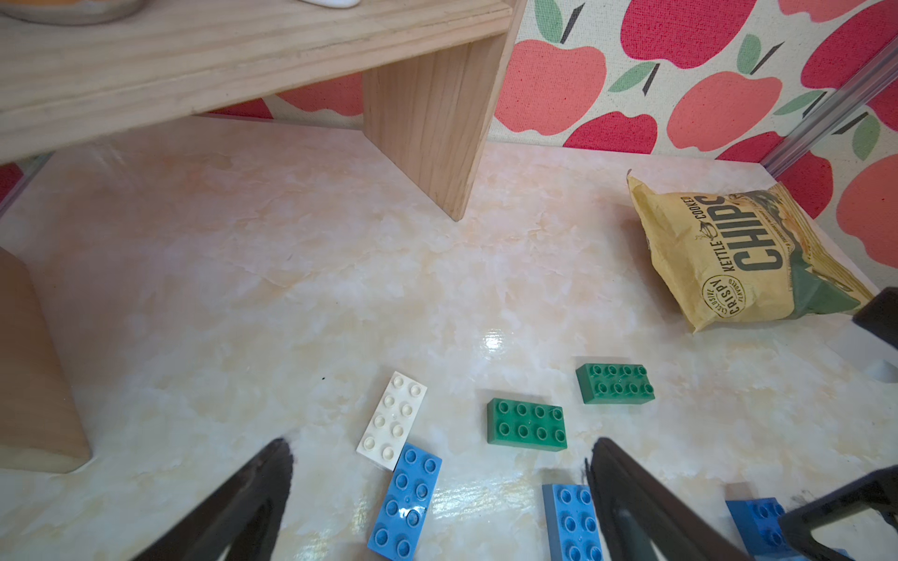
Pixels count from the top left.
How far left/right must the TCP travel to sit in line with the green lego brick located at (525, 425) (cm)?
6.9cm to the right, more or less.
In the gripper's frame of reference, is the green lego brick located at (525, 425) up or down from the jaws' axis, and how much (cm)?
The gripper should go 13.6cm down.
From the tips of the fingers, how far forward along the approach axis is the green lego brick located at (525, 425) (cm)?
Approximately 11.9cm.
